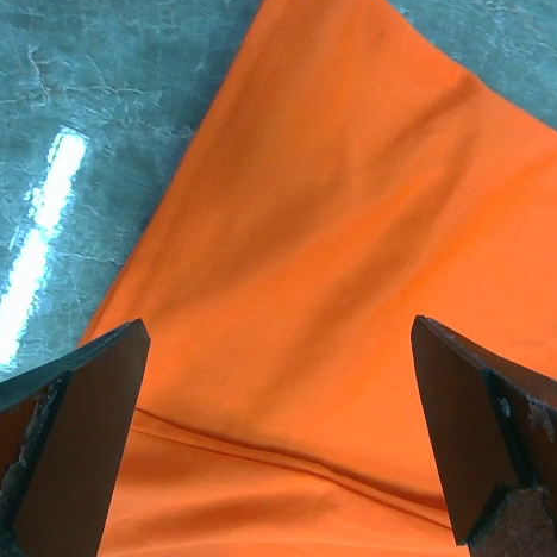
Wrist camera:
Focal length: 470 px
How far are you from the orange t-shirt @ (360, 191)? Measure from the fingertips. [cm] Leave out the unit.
10.1
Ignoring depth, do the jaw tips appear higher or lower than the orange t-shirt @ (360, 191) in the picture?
lower
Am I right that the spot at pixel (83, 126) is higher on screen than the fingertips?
yes
